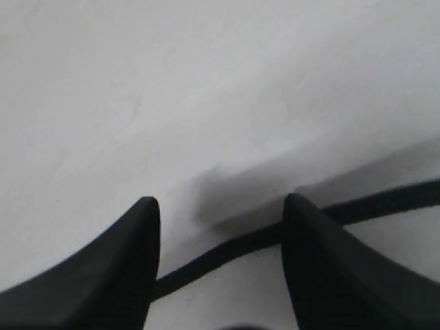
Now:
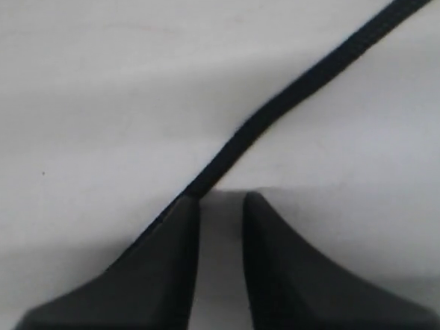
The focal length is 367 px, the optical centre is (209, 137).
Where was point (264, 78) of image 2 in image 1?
[73, 64]
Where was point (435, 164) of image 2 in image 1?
[195, 81]
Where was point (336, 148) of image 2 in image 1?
[130, 96]
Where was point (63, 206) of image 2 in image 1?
out of view
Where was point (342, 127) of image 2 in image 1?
[129, 79]
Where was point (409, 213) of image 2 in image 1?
[190, 125]
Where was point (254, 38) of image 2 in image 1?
[59, 39]
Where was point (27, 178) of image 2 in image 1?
out of view
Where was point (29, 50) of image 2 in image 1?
out of view
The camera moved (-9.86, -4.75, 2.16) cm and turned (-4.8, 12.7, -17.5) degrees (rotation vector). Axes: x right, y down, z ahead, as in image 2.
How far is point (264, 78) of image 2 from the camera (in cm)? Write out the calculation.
In image 1: (73, 64)
Lens distortion: small
Corrected for the turn = (73, 64) rotated by (4.8, -12.7, 17.5) degrees = (5, -35)
Shift in x = 5 - 264 = -259 px
Pixels from centre = 5 - 209 = -204 px
Depth = (focal length × move right - pixels from centre × move ahead) / shift = (367 × (-9.86) - (-204) × 2.16) / (-259) = (-3618.62 - (-440.64)) / (-259) = -3177.98 / (-259) = 12.3 cm
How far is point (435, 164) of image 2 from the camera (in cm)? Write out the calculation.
In image 1: (195, 81)
Lens distortion: small
Corrected for the turn = (195, 81) rotated by (4.8, -12.7, 17.5) degrees = (135, 33)
Shift in x = 135 - 435 = -300 px
Pixels from centre = 135 - 209 = -74 px
Depth = (focal length × move right - pixels from centre × move ahead) / shift = (367 × (-9.86) - (-74) × 2.16) / (-300) = (-3618.62 - (-159.84)) / (-300) = -3458.78 / (-300) = 11.5 cm
